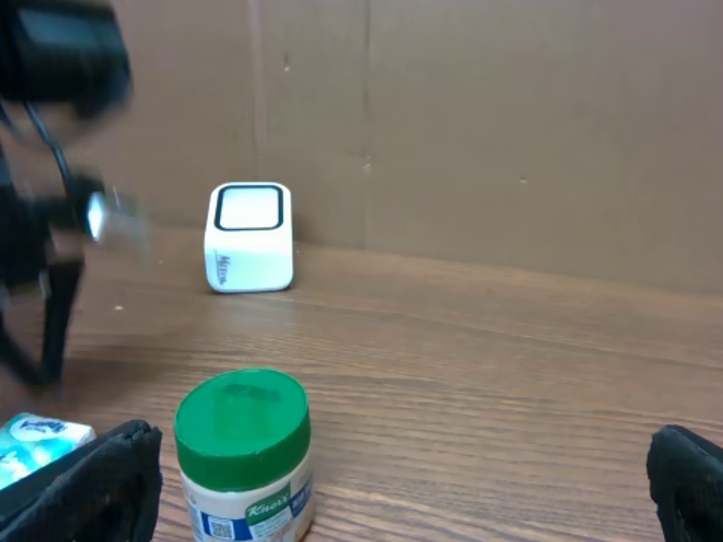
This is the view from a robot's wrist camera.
From the fingertips, the distance to the ribbed green screw lid at (x=244, y=411) comes to 179 mm.
